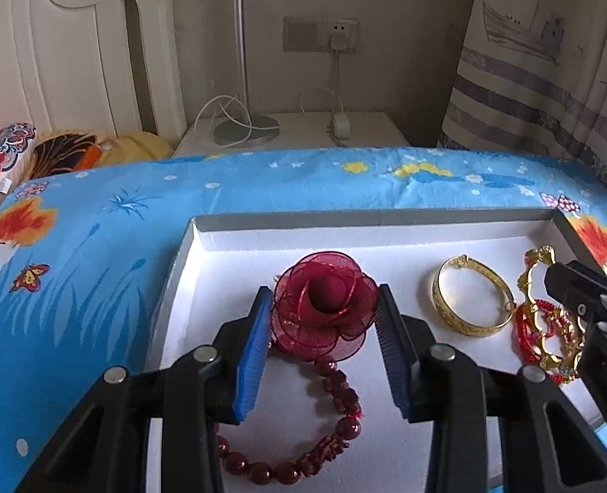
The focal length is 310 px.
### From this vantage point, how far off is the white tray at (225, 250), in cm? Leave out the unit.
21.0

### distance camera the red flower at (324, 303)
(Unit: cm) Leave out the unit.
10.7

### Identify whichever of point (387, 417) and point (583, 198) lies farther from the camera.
point (583, 198)

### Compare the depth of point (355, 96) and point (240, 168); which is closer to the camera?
point (240, 168)

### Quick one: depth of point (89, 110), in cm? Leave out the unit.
63.4

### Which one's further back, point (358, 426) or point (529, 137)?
point (529, 137)

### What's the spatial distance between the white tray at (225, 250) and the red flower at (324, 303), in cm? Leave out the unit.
12.0

